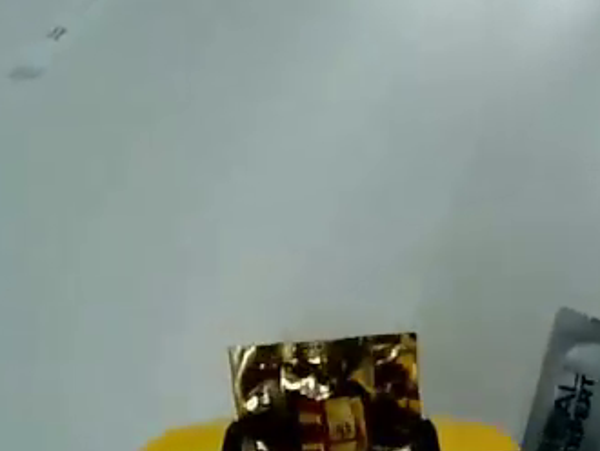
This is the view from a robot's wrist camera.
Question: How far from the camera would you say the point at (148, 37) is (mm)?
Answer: 221 mm

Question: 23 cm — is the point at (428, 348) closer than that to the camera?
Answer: Yes

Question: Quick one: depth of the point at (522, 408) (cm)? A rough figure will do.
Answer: 12 cm

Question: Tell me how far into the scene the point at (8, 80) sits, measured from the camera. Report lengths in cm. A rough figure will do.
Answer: 23 cm

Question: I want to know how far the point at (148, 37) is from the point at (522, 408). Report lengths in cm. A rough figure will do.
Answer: 29 cm

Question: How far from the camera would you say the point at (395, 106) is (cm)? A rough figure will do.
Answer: 18 cm

